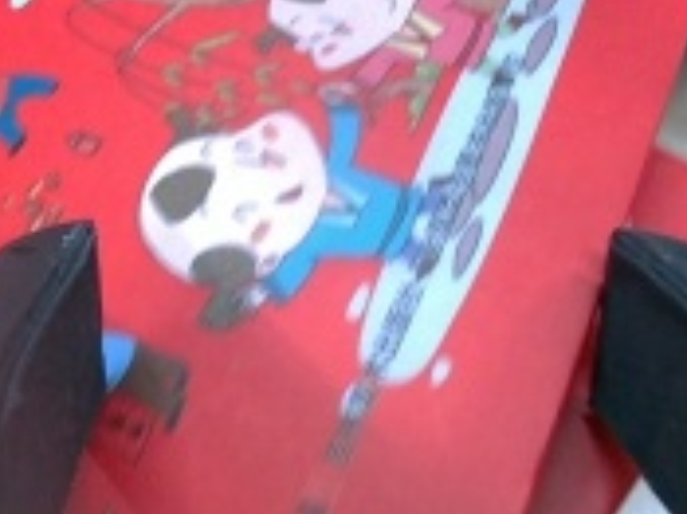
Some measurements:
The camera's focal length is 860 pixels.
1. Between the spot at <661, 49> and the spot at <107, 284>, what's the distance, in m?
0.09 m
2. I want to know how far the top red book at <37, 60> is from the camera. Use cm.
13 cm
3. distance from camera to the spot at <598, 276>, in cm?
10 cm
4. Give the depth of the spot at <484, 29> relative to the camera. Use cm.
13 cm
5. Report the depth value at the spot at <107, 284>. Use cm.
11 cm
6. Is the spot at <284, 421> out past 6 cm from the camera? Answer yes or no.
Yes
